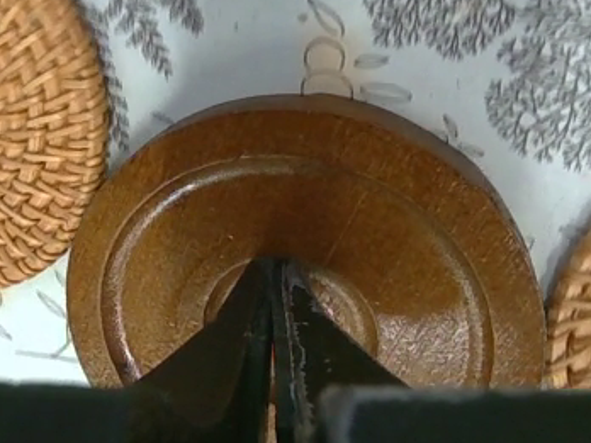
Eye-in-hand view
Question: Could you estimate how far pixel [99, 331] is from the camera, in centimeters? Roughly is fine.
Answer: 16cm.

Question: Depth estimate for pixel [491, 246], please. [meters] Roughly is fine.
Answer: 0.13m.

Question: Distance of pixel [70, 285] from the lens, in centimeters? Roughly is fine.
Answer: 15cm.

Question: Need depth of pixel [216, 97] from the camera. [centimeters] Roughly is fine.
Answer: 14cm.

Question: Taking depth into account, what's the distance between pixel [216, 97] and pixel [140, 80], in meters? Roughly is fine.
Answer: 0.02m.

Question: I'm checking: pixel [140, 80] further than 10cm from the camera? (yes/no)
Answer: Yes.

